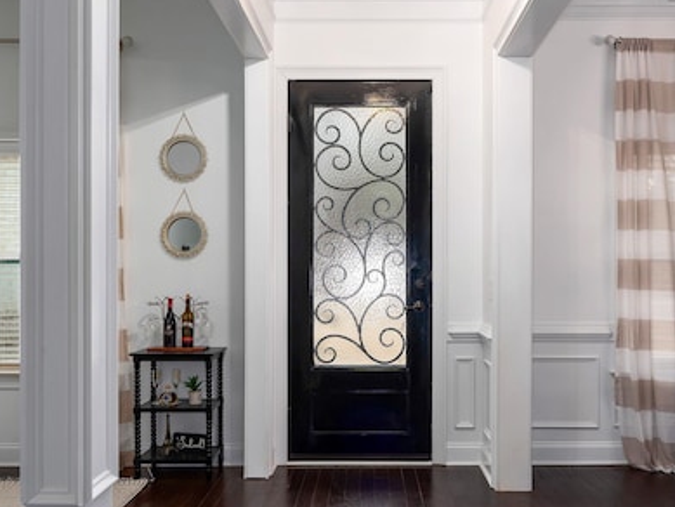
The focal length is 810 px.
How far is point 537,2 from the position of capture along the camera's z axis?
135 inches

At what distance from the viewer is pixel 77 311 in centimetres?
162

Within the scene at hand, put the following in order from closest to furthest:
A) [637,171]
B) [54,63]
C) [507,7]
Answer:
1. [54,63]
2. [507,7]
3. [637,171]

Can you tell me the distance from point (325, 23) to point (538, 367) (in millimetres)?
2473

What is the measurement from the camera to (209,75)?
510 centimetres

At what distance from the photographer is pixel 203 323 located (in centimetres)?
508

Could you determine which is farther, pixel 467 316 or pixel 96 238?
pixel 467 316

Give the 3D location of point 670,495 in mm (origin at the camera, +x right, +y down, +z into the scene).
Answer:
(1758, 1277, 4240)

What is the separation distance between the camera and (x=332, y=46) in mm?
4949

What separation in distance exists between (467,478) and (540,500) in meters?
0.55

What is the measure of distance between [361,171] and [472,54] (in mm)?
985

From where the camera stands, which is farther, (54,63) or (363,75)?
(363,75)

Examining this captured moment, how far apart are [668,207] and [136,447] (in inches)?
135

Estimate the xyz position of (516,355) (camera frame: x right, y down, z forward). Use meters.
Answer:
(0.97, 0.55, 4.38)

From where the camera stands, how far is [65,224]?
1.63m

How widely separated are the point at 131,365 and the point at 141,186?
3.61ft

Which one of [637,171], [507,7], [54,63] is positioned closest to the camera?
[54,63]

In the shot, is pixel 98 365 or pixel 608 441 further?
pixel 608 441

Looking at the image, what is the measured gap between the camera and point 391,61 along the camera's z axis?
194 inches

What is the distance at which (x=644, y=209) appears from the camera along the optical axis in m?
4.71

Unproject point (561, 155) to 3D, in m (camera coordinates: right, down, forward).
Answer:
(1.37, -0.60, 4.90)

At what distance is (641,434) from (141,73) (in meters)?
3.74

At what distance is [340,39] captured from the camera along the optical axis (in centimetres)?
495
